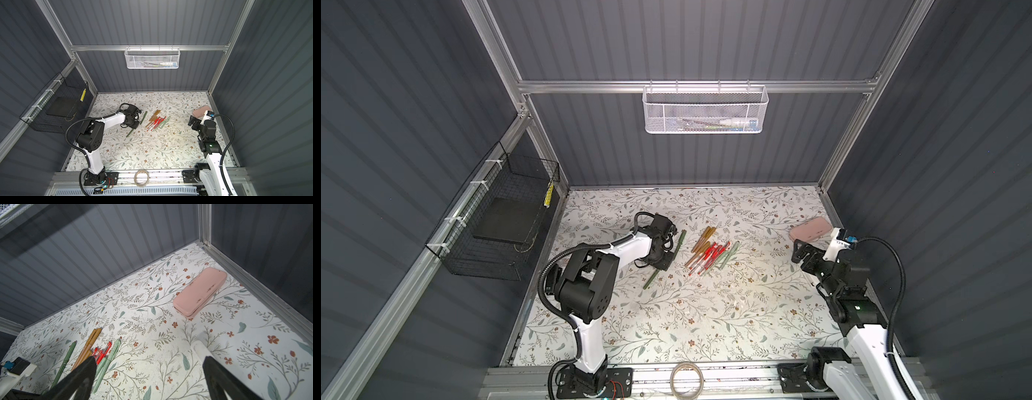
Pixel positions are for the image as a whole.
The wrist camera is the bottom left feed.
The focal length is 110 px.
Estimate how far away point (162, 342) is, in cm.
29.9
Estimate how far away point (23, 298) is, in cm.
58.0
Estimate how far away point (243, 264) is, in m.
0.361
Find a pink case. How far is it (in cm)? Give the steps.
Location: (200, 292)
Edge pixels: (179, 312), (219, 270)
Size in the image = sqrt((219 - 179)**2 + (312 - 270)**2) = 58 px
Real size ~ 16.6 cm
Distance = focal length * real size / size in the image = 110 * 16.6 / 58 = 31.5 cm
